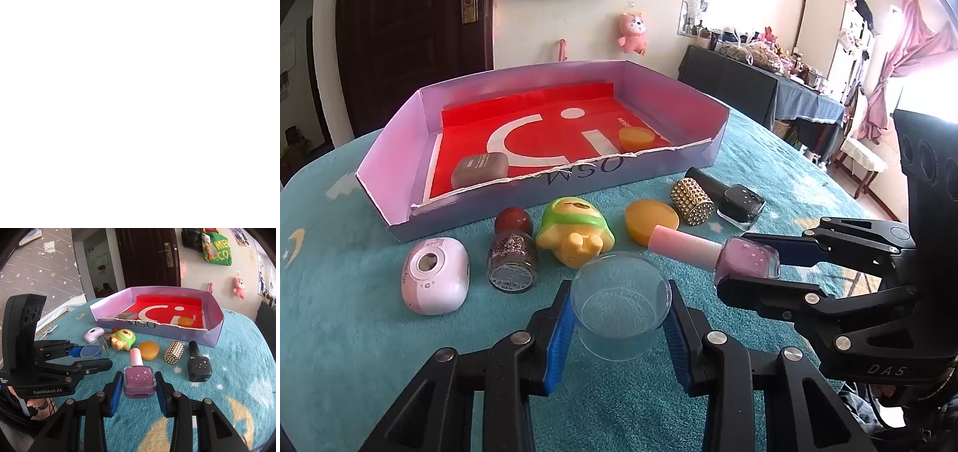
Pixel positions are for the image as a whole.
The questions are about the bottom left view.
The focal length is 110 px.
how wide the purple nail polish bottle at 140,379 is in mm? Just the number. 32
